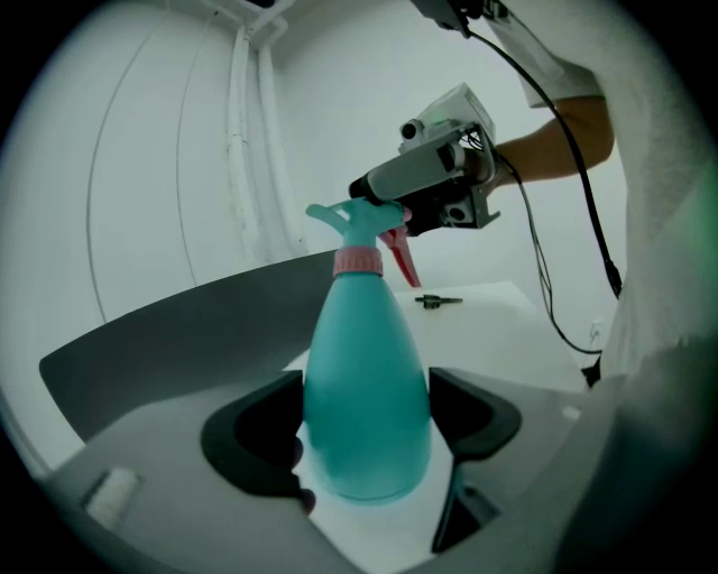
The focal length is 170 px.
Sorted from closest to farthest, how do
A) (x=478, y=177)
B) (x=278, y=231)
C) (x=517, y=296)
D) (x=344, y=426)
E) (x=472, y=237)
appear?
(x=344, y=426), (x=478, y=177), (x=517, y=296), (x=472, y=237), (x=278, y=231)

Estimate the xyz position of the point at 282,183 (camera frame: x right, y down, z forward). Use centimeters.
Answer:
(-34.7, -45.5, 63.6)

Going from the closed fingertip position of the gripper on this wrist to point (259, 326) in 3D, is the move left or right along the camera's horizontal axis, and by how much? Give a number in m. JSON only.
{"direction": "left", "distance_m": 0.228}

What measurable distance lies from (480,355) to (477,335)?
0.069 meters

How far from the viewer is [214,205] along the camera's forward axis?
447 millimetres

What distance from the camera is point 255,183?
1.857 ft

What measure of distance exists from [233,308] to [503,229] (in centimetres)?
88.4

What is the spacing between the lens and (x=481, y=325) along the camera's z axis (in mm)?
358

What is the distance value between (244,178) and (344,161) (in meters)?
0.475

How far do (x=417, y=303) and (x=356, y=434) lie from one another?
55.2 cm

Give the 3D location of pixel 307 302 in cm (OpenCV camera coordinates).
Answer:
(-14.6, 4.3, 45.0)

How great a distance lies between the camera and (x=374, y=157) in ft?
2.145

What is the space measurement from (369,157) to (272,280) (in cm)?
69.4

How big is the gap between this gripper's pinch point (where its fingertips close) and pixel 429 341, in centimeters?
30.9

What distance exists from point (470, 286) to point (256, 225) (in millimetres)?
829

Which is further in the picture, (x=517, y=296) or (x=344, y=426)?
(x=517, y=296)

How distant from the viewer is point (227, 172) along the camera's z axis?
1.554ft

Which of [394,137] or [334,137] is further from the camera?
[334,137]

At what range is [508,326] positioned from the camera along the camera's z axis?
316 millimetres

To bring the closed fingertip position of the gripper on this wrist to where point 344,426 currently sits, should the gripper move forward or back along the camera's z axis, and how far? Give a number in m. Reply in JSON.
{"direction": "back", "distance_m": 0.033}

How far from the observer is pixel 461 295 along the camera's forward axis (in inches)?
21.71

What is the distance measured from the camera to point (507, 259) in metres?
0.541

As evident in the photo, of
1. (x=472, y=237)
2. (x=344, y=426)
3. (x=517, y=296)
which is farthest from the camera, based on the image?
(x=472, y=237)

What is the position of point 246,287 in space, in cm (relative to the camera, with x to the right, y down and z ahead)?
(-23.7, 0.2, 30.9)

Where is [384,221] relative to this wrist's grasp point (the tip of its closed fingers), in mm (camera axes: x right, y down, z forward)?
(9, -101, 7)

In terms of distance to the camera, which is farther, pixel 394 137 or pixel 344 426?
pixel 394 137

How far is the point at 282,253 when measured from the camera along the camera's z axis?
2.247 ft
